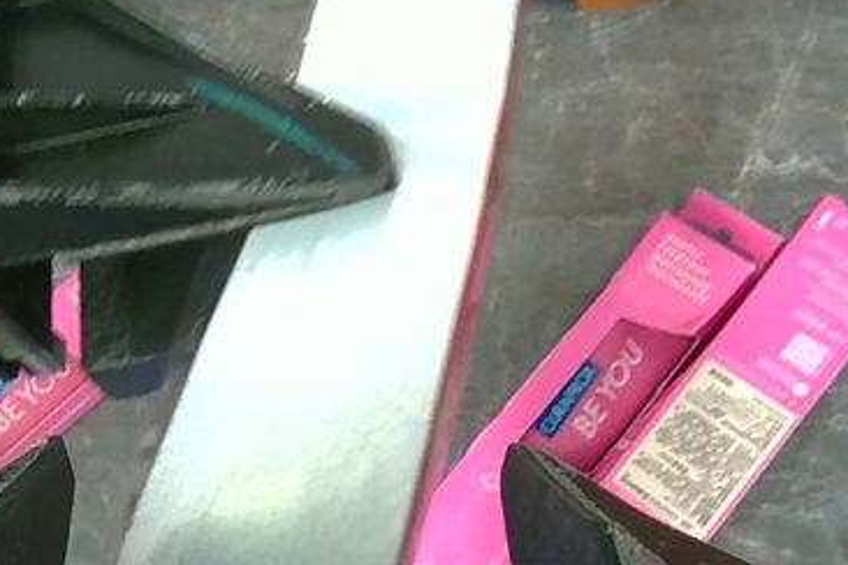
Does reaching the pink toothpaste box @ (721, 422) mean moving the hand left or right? right
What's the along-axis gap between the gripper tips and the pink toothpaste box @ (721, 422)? 9 cm
